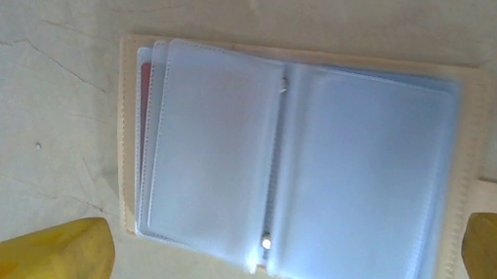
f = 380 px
fingertip approach offset of the tan backing at <476, 84> (meters): 0.06
TCP lateral offset to the tan backing at <476, 84> (meters; positive means left): -0.07
